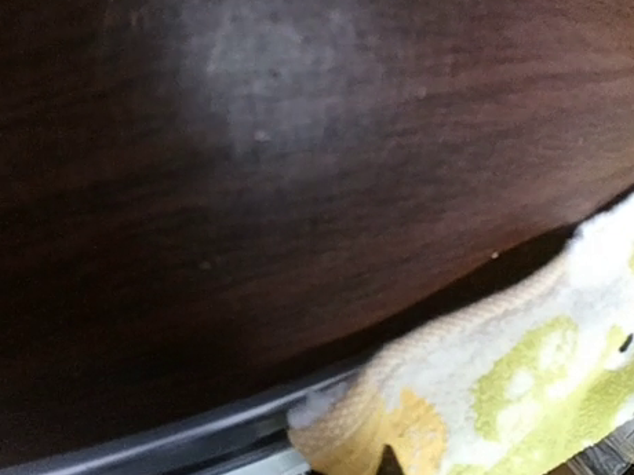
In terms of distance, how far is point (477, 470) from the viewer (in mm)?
106

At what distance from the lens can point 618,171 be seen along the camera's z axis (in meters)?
0.10

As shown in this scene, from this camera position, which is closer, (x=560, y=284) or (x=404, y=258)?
(x=404, y=258)

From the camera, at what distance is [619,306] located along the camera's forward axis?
4.74 inches

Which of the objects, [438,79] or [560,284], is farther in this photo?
[560,284]

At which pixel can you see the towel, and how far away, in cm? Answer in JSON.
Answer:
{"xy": [587, 336], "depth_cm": 11.0}

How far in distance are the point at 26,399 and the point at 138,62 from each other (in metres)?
0.05

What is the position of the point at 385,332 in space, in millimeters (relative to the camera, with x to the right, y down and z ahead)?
(13, 18, 87)

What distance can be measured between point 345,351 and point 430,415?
0.083ft

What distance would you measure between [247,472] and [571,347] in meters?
0.09

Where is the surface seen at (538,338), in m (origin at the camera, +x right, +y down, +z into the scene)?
(0.052, 0.024, 0.099)

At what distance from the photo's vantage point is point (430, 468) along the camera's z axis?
0.10m

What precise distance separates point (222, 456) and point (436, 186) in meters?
0.07

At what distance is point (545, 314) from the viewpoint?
9.9 cm

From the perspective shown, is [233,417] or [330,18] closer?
[330,18]

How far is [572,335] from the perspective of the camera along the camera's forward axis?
0.347 feet

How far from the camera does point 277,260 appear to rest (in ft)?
0.20

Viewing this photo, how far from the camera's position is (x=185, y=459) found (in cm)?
8.3
